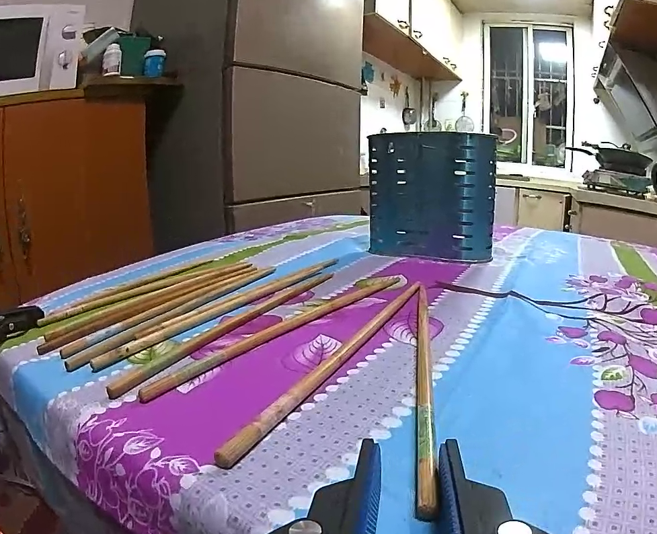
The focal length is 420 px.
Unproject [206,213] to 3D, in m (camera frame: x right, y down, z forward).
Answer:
(-0.316, -0.145, 1.038)

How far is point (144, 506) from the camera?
121mm

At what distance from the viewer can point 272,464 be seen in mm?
127

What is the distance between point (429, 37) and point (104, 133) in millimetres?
2244

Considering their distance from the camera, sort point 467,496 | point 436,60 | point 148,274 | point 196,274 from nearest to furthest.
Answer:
point 467,496 < point 196,274 < point 148,274 < point 436,60

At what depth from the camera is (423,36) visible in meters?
2.29

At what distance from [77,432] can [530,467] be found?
187mm

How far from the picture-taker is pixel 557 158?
10.008ft

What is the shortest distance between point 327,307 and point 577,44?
3.66 m

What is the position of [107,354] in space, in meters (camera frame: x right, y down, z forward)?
(-0.136, 0.045, 0.222)

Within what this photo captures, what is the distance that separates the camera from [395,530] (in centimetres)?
9.5

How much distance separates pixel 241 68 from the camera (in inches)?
36.06

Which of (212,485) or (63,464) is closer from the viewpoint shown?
(212,485)

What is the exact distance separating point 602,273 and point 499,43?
11.552 feet

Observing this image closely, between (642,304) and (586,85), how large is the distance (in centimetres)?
341.8

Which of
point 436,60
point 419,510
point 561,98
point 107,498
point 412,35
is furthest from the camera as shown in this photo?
point 561,98

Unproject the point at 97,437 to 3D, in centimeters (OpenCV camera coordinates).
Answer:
(-10.1, 6.4, 14.5)

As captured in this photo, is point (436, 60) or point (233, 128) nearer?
point (233, 128)

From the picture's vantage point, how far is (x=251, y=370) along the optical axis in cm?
20.0

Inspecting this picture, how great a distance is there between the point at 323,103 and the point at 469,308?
1.05 metres

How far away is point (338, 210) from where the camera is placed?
4.271ft

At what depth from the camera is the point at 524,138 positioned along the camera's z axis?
124.19 inches
